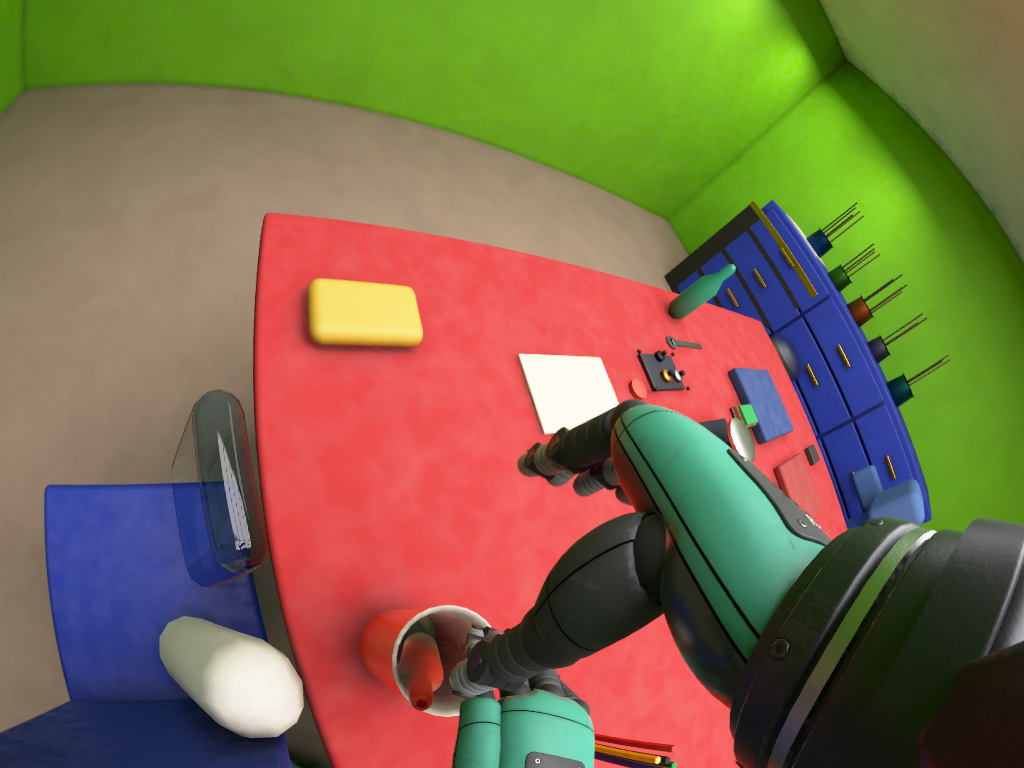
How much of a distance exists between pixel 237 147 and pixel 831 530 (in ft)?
9.878

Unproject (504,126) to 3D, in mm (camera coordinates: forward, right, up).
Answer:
(2578, -53, 1818)

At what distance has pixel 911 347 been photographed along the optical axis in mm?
2173

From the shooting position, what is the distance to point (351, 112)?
2.051 m

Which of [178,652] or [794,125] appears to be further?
[794,125]

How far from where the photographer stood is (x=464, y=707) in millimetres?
157

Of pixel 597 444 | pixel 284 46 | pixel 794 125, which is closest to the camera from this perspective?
pixel 597 444

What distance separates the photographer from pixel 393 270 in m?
0.626

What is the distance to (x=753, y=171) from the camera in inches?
125.24

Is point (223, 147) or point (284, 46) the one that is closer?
point (223, 147)

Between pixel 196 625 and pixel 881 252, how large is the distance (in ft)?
13.476

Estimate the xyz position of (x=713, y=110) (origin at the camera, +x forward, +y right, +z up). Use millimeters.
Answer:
(2728, 1700, 2308)

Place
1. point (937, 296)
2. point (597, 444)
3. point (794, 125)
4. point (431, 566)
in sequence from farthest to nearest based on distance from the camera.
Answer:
point (794, 125), point (937, 296), point (431, 566), point (597, 444)

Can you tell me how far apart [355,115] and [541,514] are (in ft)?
8.344

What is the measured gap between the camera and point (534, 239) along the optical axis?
2.348m

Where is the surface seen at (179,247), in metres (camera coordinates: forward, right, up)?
(1.136, -1.214, 0.499)

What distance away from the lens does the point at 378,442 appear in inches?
19.09

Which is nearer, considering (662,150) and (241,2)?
(241,2)

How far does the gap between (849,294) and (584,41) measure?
2776 mm

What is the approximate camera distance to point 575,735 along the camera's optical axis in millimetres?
153

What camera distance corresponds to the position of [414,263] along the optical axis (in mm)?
658

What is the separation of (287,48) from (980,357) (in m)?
4.976

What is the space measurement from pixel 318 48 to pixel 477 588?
2642 millimetres
